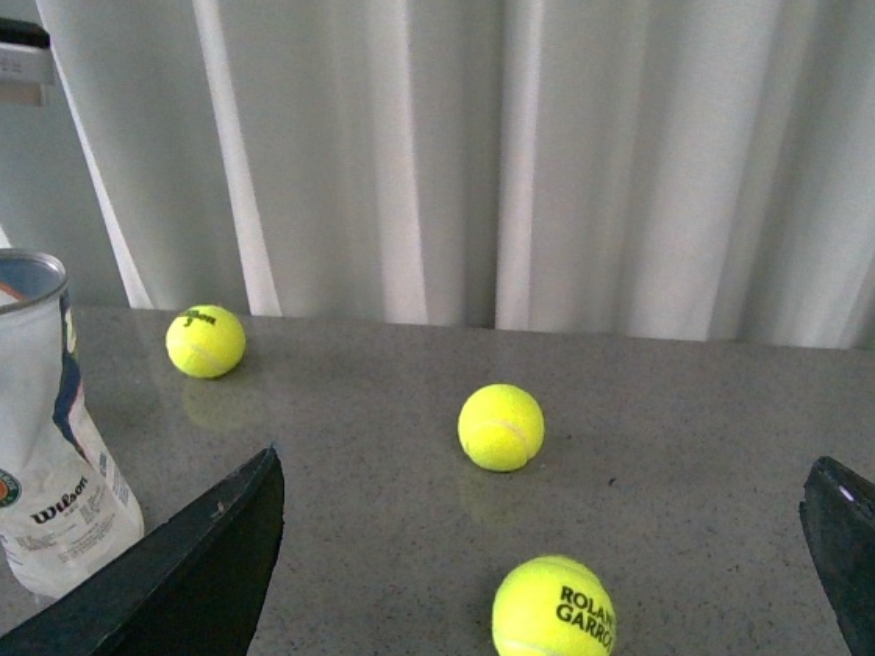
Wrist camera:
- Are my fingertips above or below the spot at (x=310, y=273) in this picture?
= below
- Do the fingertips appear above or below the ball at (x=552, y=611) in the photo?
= above
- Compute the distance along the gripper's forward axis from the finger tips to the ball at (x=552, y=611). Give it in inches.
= 5.0
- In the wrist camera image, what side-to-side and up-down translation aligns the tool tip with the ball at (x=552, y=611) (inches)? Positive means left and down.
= -1.1, +8.5
